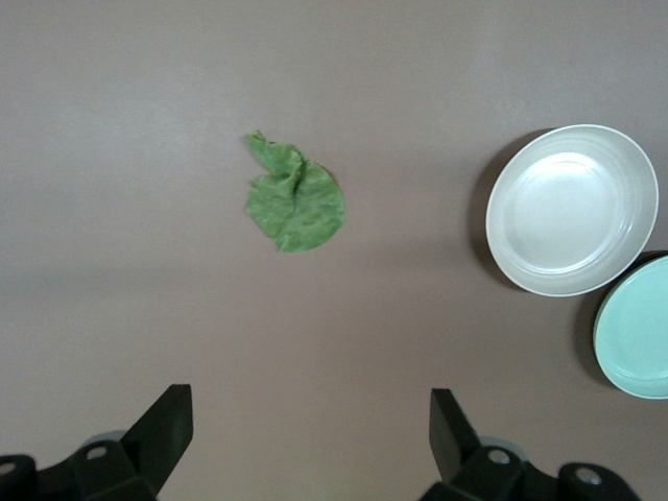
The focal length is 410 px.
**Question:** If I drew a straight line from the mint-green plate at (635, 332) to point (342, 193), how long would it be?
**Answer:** Around 416 millimetres.

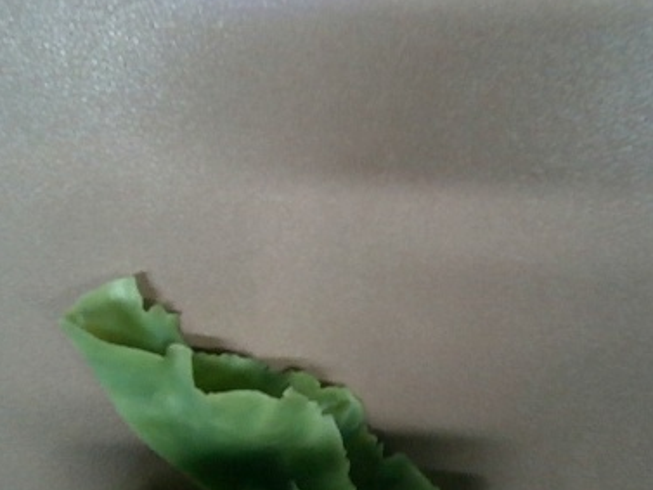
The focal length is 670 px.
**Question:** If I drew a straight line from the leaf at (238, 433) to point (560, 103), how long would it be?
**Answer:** Around 92 millimetres.

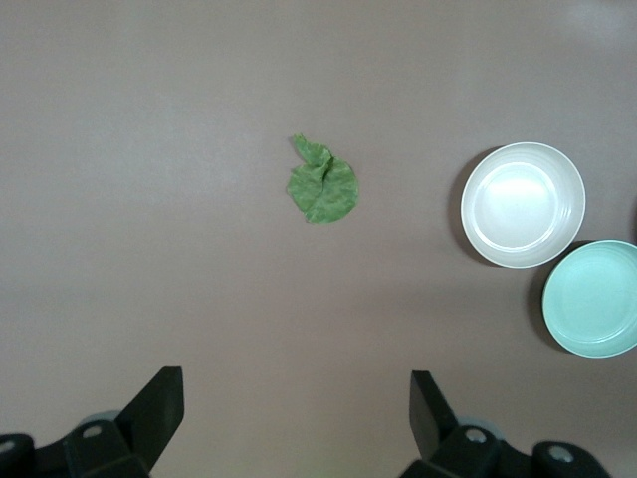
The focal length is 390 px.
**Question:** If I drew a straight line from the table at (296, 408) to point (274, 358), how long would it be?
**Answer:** Around 100 millimetres.

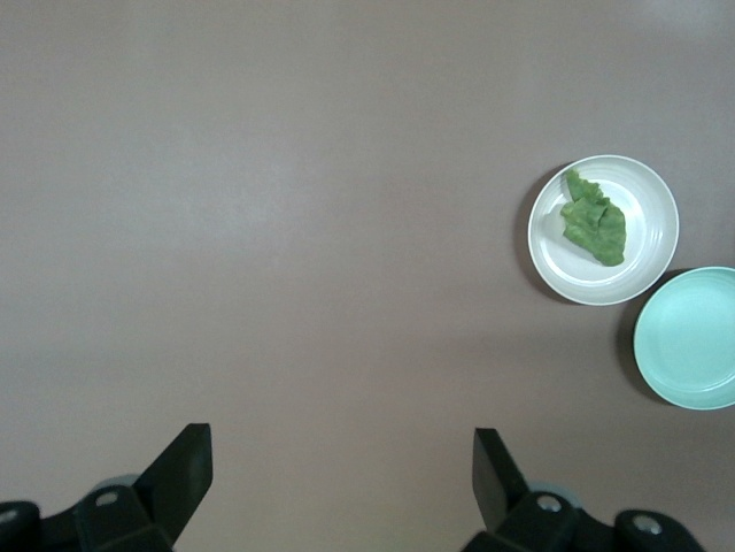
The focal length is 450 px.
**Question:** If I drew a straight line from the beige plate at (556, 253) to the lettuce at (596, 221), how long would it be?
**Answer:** Around 64 millimetres.

